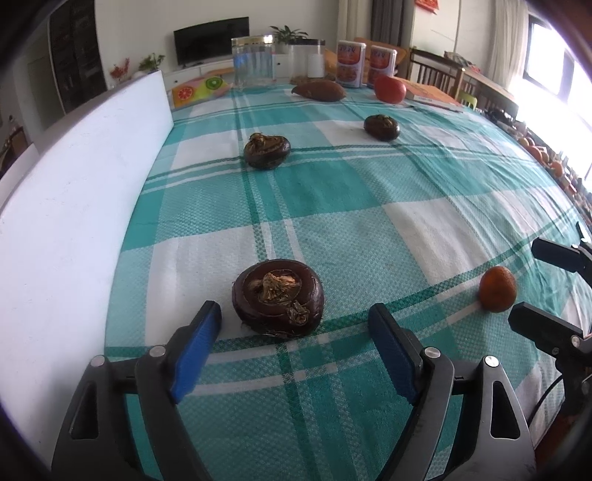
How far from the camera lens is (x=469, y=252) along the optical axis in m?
0.141

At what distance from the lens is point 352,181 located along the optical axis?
7.36 inches

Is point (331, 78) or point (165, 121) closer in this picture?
point (165, 121)

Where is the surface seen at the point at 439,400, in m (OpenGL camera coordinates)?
(0.043, -0.046, -0.045)

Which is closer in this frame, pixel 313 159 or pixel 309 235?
pixel 309 235

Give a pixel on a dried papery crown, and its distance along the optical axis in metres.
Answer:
(278, 298), 0.101 metres

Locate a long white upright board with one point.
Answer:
(74, 207)

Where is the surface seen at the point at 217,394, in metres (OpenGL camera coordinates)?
(-0.037, -0.073, -0.089)

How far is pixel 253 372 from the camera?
9.8cm

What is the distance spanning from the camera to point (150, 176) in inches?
7.88

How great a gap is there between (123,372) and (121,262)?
0.106 metres

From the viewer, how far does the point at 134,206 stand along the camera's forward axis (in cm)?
17.2

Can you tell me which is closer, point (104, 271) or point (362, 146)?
point (104, 271)

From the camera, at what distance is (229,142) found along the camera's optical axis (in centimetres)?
23.5

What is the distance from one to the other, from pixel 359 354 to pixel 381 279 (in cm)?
4.8

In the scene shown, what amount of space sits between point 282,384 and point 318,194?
0.135 m

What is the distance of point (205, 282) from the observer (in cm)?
12.8

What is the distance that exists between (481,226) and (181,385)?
9.62 inches

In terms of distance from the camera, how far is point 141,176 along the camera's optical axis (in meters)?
0.187

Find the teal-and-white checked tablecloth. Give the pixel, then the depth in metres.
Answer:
(370, 207), 0.168 metres
